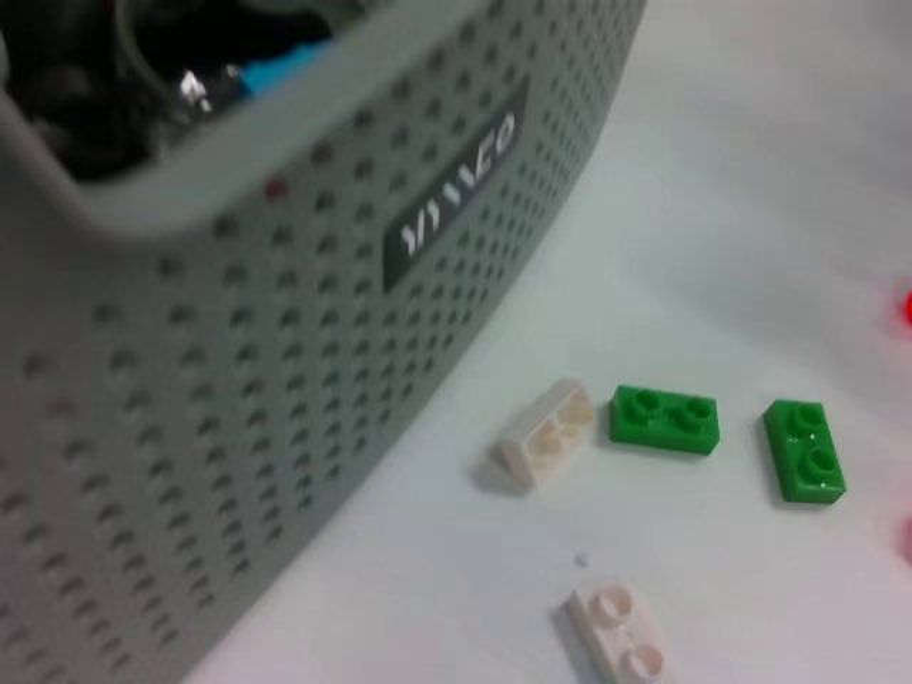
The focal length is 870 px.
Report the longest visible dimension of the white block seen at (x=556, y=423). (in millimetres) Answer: Looks like 33 millimeters.
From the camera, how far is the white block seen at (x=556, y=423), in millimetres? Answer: That's 258 millimeters.
